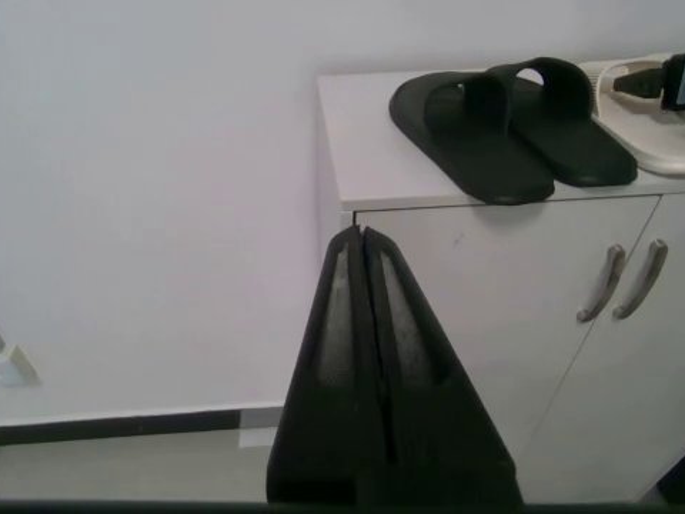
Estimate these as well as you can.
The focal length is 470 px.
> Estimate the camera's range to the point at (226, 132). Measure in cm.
51.7 cm.
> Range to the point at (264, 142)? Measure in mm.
530 mm.
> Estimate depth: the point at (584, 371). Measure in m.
0.465 m.
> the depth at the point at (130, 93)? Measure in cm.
47.7 cm.
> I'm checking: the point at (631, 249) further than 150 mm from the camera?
Yes.
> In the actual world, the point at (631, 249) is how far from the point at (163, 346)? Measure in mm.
628 mm.
